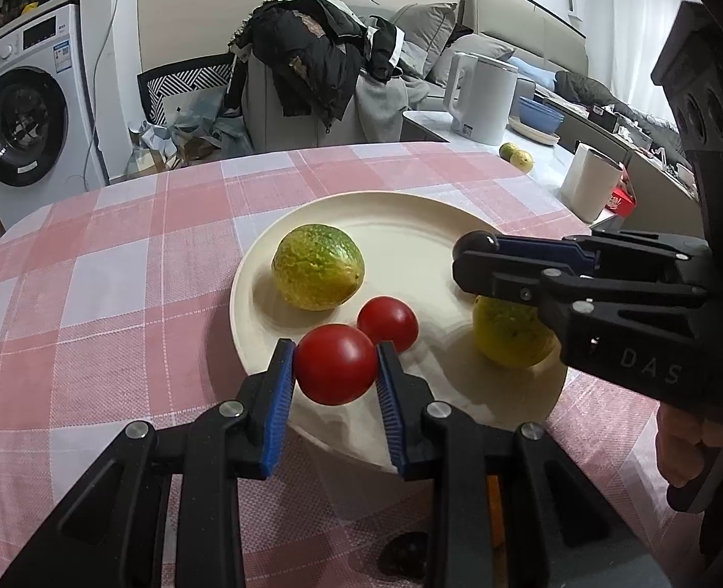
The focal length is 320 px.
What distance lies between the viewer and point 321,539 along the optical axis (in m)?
0.11

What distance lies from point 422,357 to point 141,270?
0.21 meters

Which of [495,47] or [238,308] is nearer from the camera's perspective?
[238,308]

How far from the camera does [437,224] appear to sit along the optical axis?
0.24 m

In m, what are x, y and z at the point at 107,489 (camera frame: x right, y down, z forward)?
(-0.055, 0.046, 0.044)

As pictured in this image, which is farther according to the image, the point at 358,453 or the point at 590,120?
the point at 590,120

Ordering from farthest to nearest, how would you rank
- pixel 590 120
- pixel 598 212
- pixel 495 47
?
pixel 495 47, pixel 590 120, pixel 598 212

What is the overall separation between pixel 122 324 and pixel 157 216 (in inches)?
4.82

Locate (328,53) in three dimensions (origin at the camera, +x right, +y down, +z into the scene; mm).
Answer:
(-87, -730, 762)

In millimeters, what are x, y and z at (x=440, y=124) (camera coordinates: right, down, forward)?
(226, -456, 759)

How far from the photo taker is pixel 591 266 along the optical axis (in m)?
0.13

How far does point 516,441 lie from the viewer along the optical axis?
6.8cm

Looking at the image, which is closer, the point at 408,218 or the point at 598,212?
the point at 408,218

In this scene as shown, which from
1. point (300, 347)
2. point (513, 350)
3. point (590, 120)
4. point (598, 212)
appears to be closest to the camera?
point (300, 347)

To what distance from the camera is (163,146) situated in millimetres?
978

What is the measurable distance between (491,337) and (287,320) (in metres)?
0.12

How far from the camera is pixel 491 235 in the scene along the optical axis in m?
0.15

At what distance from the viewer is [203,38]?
109.6 centimetres

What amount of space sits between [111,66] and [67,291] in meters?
1.17

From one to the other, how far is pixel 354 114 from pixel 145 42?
4.115 feet

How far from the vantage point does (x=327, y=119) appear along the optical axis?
917mm

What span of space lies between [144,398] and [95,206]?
24.8 centimetres

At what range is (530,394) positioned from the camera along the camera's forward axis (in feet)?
0.51
